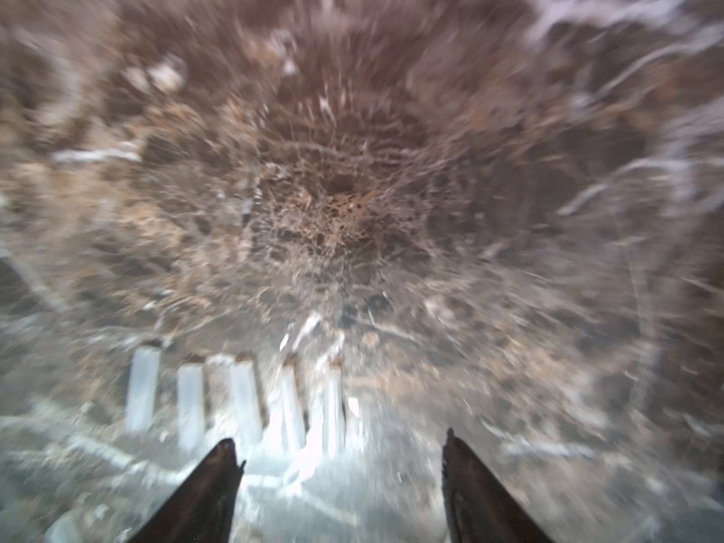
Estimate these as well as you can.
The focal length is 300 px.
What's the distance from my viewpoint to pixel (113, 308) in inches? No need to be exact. Roughly 6 inches from the viewpoint.
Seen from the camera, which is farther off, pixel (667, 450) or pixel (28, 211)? Pixel (667, 450) is further away.
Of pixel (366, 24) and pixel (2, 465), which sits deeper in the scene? That would be pixel (2, 465).
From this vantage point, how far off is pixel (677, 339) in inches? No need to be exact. That's 7 inches.
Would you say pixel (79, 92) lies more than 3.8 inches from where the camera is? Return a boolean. True
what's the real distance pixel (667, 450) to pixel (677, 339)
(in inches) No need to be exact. ~2 inches
